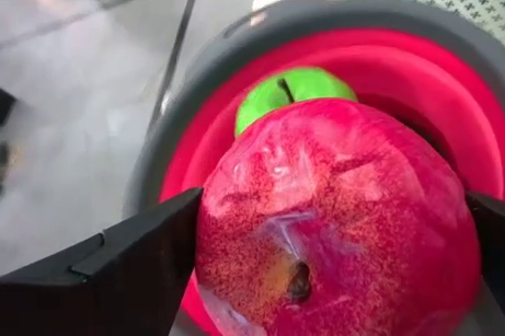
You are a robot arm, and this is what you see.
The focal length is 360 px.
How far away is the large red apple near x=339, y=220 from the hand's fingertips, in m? ~0.037 m
